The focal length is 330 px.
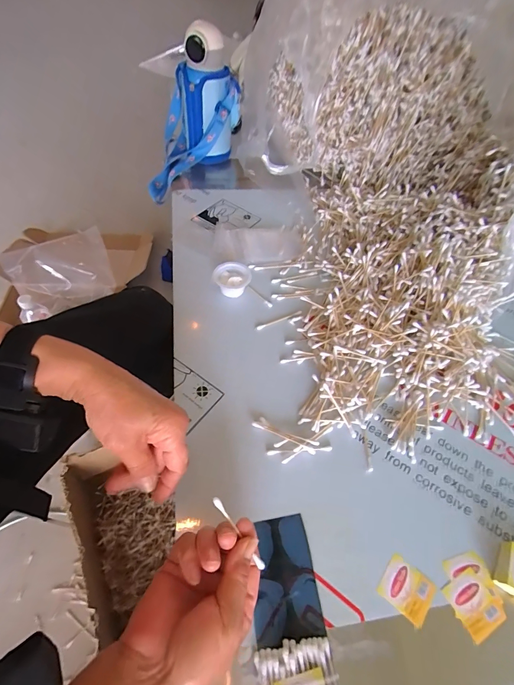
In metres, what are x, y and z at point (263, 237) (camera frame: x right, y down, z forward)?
(0.011, -0.181, 0.570)

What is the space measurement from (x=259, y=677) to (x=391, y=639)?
116mm

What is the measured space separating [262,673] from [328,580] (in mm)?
87

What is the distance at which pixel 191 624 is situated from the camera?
0.220 m

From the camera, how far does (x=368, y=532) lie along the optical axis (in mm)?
330

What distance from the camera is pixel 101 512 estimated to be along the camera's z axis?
2.277 ft

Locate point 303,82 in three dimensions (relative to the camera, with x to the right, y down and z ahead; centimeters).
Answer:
(8.4, -46.3, 59.1)

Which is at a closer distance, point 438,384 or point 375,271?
point 438,384

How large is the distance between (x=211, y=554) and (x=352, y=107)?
0.688 meters

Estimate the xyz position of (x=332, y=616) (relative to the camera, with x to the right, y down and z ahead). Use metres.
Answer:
(0.066, 0.240, 0.291)

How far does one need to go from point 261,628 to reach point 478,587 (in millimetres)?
204

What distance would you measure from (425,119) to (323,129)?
182 mm

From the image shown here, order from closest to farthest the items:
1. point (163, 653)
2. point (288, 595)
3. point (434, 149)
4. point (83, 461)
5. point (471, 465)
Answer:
point (163, 653) < point (288, 595) < point (471, 465) < point (434, 149) < point (83, 461)

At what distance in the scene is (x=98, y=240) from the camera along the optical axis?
1.002 m

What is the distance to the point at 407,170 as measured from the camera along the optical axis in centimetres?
61.5

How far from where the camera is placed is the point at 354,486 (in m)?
0.354

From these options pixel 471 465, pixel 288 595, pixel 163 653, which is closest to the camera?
pixel 163 653

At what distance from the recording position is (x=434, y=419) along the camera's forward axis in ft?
1.314

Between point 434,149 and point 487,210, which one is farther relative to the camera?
point 434,149

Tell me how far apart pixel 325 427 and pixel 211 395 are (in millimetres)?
139

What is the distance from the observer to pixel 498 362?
45.1cm

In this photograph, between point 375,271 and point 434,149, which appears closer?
point 375,271

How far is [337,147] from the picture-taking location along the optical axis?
60.4 cm
